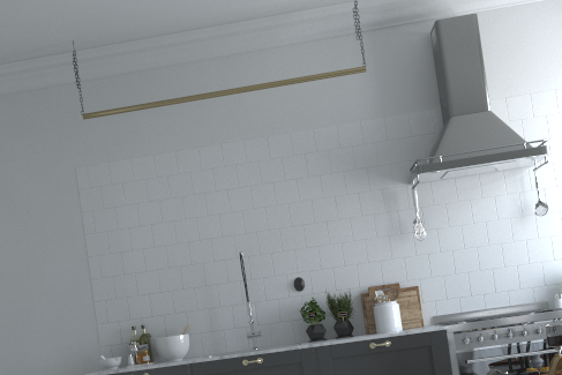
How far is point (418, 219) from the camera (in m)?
7.11
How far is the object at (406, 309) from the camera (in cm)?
716.1
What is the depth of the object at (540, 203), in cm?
700.2
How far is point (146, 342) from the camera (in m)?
7.38
